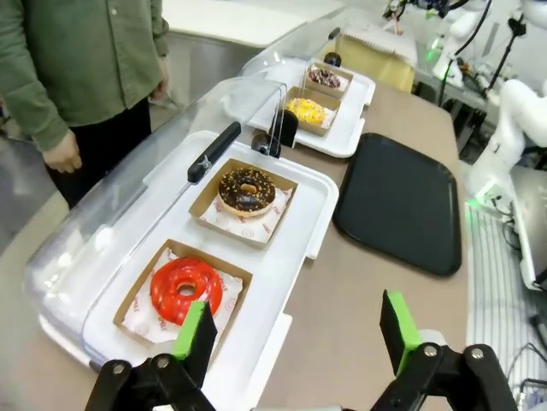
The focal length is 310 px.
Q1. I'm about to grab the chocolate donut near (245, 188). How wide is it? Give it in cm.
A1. Around 9.1 centimeters

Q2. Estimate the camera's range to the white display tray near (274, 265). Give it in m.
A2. Around 0.449 meters

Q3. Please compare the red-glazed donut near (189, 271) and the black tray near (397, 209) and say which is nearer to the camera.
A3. The red-glazed donut

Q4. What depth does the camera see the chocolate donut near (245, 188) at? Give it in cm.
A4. Around 50.0 centimeters

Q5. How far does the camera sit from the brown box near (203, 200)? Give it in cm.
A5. Around 47.6 centimeters

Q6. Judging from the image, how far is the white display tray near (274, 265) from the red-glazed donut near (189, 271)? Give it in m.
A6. Around 0.129 meters

